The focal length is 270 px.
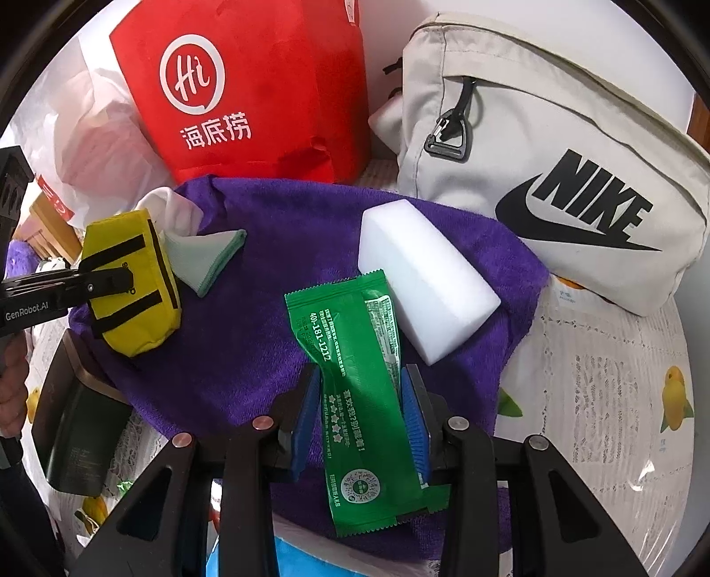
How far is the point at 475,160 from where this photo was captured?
15.1cm

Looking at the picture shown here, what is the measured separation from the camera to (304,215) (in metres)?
0.22

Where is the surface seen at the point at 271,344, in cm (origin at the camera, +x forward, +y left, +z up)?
(16.6, 5.7, -2.7)

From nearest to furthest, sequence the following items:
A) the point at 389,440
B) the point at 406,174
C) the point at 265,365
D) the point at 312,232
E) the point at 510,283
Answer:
the point at 389,440 < the point at 510,283 < the point at 265,365 < the point at 406,174 < the point at 312,232

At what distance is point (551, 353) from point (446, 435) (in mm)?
130

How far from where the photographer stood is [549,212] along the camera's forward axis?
14.1 centimetres

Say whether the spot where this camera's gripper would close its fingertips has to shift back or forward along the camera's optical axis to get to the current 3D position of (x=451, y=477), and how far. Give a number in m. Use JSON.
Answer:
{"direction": "back", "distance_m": 0.067}

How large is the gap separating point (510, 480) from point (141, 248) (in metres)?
0.26

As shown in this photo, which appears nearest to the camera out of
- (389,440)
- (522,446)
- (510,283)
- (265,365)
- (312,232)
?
(522,446)

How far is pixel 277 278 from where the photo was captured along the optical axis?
195 mm

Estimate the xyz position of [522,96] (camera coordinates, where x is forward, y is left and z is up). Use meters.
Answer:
(0.112, -0.102, 0.129)

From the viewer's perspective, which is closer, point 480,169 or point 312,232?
point 480,169

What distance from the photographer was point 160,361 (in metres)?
0.17

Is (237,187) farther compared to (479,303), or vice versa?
(237,187)

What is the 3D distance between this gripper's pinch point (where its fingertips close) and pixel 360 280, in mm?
49

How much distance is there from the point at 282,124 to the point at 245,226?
0.325ft

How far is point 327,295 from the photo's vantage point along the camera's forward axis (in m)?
0.14

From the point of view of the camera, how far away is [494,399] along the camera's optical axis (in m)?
0.12

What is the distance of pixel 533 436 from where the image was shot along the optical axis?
2.50 inches

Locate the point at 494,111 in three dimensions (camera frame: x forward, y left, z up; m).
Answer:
(0.128, -0.086, 0.122)

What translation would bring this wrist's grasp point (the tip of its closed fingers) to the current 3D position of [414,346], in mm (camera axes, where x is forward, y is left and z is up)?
(20, -29, 12)

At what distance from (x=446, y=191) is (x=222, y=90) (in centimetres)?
19.7

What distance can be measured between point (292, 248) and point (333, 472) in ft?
0.54

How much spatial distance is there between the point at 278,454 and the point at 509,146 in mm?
196

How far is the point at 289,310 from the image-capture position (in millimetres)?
135

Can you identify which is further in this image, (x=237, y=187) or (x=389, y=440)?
(x=237, y=187)

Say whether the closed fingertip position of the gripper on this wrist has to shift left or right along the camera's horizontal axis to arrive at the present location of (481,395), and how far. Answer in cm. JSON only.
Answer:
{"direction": "right", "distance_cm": 5.8}
